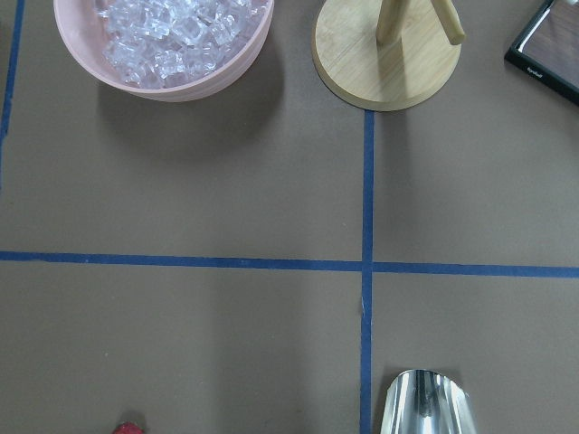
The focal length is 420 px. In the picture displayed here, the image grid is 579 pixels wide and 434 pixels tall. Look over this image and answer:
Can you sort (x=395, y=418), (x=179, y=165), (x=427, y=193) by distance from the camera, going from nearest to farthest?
(x=395, y=418)
(x=427, y=193)
(x=179, y=165)

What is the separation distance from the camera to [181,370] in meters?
0.415

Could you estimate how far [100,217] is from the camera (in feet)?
1.451

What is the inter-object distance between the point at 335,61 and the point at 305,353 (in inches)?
11.51

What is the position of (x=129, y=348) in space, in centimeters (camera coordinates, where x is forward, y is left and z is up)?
(42.2, 16.2, -13.4)

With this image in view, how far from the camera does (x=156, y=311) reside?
1.393 feet

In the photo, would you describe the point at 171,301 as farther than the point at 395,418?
Yes

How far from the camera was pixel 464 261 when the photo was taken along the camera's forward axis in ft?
1.321

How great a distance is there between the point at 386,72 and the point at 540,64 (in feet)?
0.483

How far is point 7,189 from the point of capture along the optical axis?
456 mm

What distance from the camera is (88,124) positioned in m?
0.457

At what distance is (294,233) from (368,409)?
0.181 meters

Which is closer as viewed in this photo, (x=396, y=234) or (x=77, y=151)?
(x=396, y=234)

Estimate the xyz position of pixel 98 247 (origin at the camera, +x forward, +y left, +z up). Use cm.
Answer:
(43.9, 20.2, -3.3)

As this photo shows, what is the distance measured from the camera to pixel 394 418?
1.250 feet

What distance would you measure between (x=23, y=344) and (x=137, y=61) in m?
0.311

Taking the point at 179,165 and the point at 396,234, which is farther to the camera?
the point at 179,165

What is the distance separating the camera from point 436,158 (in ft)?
1.368

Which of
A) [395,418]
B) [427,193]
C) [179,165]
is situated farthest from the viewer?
[179,165]

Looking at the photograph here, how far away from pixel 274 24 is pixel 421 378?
1.271ft

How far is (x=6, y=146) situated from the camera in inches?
18.23

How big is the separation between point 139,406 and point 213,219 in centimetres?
19.9

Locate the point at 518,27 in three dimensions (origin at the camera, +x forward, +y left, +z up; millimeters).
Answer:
(425, -233, 192)
